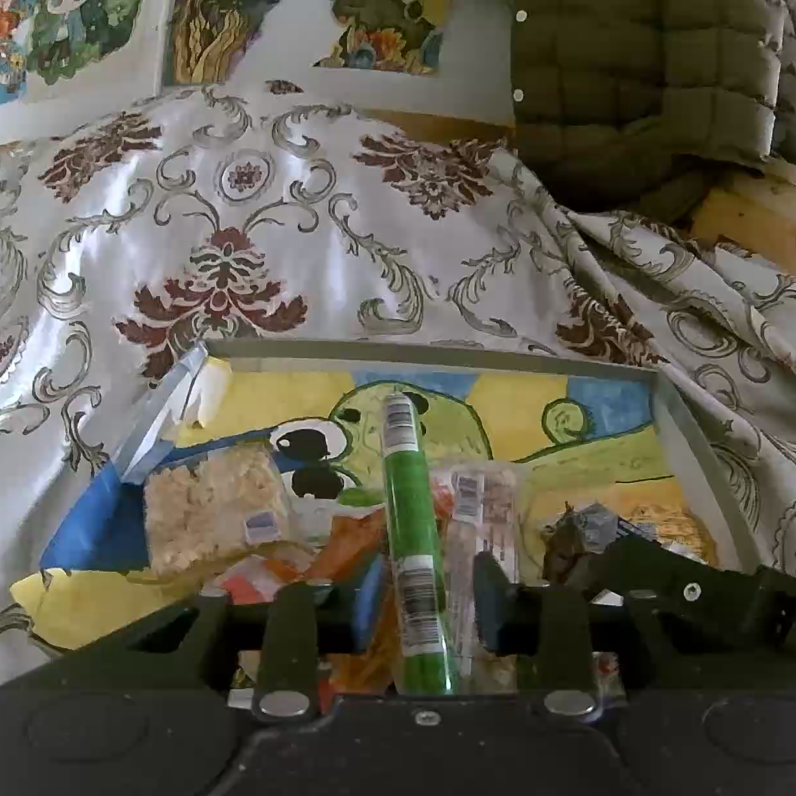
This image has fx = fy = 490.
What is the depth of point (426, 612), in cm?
16.3
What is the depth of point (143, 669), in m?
0.061
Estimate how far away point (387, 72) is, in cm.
72.3
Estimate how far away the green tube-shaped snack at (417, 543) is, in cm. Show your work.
Actual size: about 1.8 cm
Edges: (390, 546), (439, 542)
Apparent size = sqrt((439 - 390)^2 + (546 - 542)^2) = 49 px
Distance = focal length * actual size / apparent size = 490 * 1.8 / 49 = 18.0 cm
